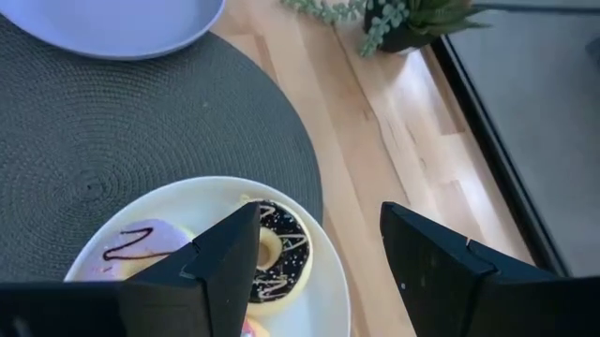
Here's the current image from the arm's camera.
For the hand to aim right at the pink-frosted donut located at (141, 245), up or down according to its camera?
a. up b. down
b. down
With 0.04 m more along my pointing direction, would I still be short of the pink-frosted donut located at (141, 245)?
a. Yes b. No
a. Yes
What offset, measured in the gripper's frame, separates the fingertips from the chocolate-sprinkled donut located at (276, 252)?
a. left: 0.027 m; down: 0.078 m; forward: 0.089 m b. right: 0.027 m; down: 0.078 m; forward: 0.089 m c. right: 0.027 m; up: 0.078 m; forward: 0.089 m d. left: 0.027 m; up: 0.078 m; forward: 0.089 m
a. left: 0.027 m; down: 0.078 m; forward: 0.089 m
